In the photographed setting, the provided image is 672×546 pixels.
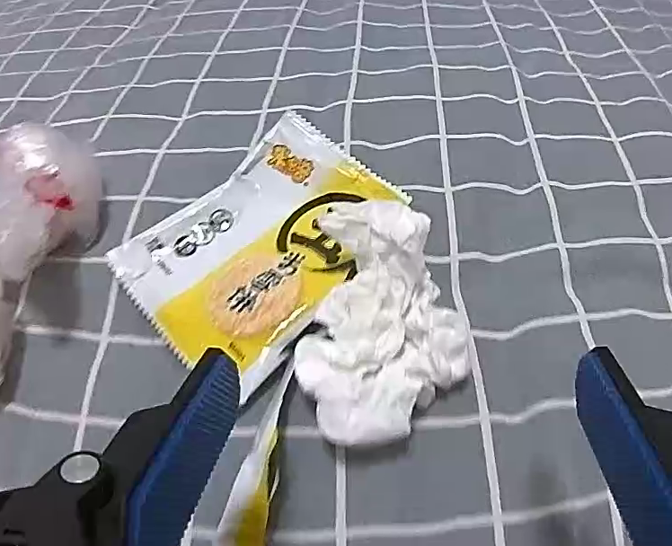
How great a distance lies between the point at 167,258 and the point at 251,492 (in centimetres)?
11.0

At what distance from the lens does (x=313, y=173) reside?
23.7 centimetres

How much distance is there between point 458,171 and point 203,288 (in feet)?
0.427

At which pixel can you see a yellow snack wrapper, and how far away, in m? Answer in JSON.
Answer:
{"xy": [256, 261], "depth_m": 0.219}

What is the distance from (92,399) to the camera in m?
0.197

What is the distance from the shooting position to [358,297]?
0.609 feet

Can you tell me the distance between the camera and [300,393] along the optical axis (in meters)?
0.192

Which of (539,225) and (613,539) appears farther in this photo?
(539,225)

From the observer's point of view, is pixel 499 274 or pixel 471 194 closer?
pixel 499 274

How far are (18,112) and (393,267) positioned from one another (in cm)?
30.2

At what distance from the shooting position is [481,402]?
7.30 inches

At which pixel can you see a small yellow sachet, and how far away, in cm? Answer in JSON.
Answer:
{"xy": [256, 485], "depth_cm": 15.7}

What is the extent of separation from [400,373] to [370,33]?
0.277 m

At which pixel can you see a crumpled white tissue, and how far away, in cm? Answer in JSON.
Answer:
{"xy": [391, 335], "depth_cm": 17.6}

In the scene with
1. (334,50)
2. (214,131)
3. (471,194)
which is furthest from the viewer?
(334,50)

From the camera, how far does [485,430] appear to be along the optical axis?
178mm

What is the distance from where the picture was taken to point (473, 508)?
161 mm

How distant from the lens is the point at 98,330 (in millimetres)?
217

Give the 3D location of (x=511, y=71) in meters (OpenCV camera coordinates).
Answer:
(0.108, -0.126, 0.317)

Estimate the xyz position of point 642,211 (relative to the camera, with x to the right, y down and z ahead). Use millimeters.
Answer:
(146, -27, 234)
